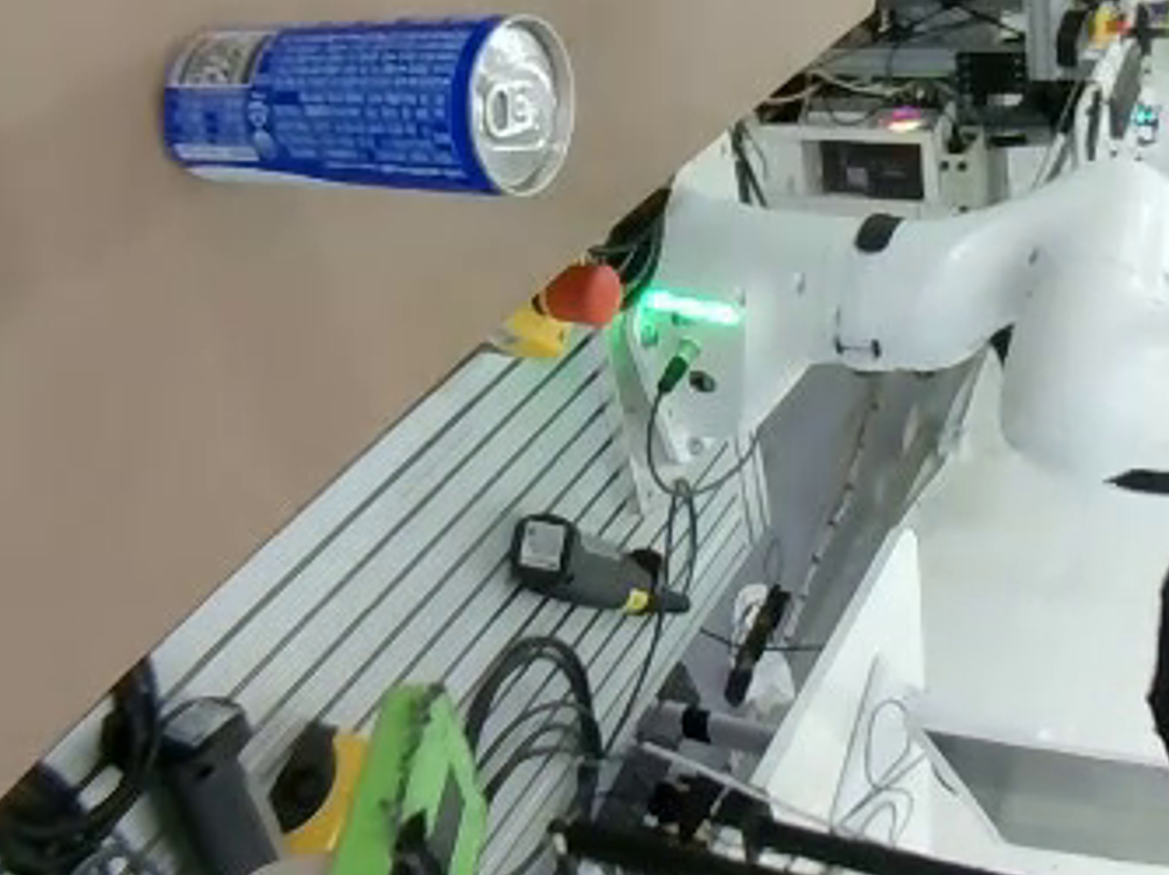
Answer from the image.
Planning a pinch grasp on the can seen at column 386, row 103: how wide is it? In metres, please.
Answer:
0.05 metres
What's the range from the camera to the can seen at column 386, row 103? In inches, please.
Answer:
13 inches
